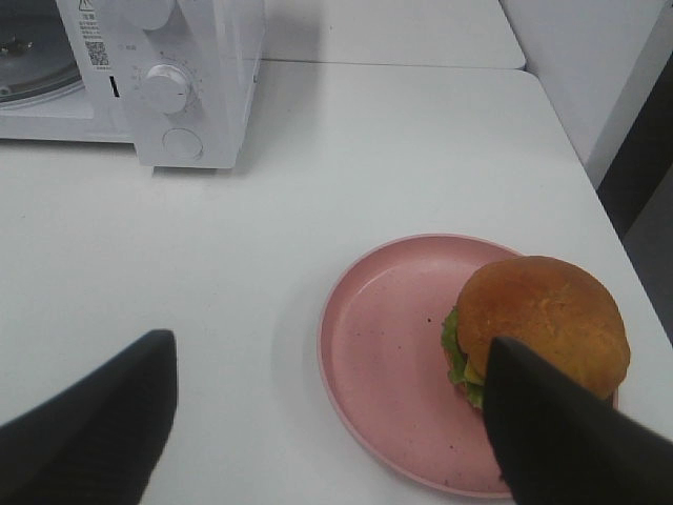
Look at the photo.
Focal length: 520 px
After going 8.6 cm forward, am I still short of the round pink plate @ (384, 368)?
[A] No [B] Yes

B

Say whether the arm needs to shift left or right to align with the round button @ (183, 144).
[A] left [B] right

A

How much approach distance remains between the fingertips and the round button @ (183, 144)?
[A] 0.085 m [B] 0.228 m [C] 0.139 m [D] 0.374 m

D

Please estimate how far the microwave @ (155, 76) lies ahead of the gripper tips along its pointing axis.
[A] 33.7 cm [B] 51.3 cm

A

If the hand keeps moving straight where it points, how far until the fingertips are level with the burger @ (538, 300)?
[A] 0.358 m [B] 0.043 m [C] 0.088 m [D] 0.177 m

D

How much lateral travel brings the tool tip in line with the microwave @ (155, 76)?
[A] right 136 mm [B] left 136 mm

B

